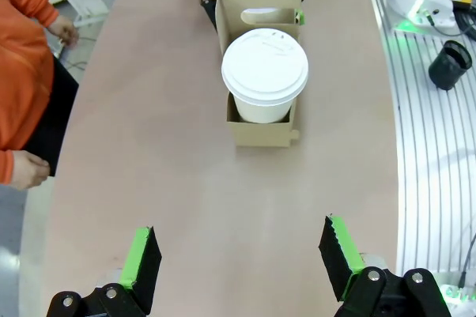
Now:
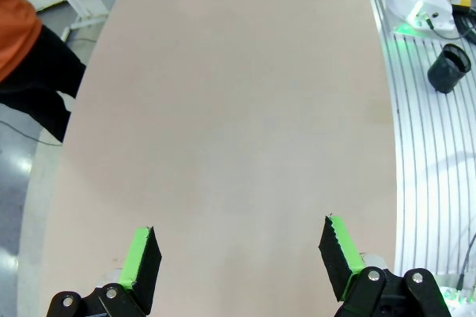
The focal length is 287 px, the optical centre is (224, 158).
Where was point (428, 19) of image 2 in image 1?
[428, 15]
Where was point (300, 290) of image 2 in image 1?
[301, 289]
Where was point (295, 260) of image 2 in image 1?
[295, 259]
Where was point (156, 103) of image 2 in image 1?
[156, 101]
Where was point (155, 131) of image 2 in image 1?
[154, 130]
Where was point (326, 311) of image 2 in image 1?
[326, 311]
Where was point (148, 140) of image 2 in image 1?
[147, 138]
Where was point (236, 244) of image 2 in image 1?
[236, 243]
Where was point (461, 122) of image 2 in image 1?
[462, 119]
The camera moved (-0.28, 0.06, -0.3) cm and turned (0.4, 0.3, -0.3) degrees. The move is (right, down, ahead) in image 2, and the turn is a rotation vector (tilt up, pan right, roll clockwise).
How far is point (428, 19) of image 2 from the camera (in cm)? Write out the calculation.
Same point in image 1: (428, 15)
Lens distortion: too large to triangulate
Depth by eye: about 57.2 cm
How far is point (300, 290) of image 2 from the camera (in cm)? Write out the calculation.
Same point in image 1: (301, 289)
Lens distortion: too large to triangulate
Depth by eye: about 37.0 cm
